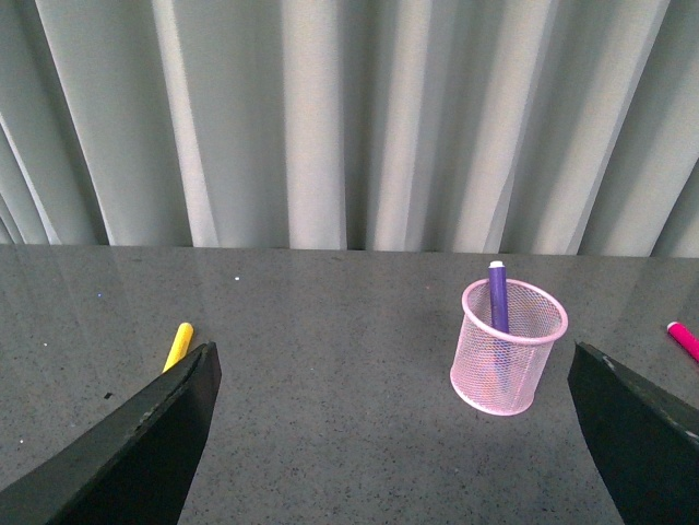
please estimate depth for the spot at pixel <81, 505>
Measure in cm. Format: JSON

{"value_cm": 6}

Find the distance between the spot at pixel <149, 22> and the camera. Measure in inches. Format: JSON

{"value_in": 21}

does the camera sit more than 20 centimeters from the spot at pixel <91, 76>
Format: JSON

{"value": true}

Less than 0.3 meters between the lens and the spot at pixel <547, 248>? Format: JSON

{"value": false}

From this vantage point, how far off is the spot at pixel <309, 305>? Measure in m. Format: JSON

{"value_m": 0.54}

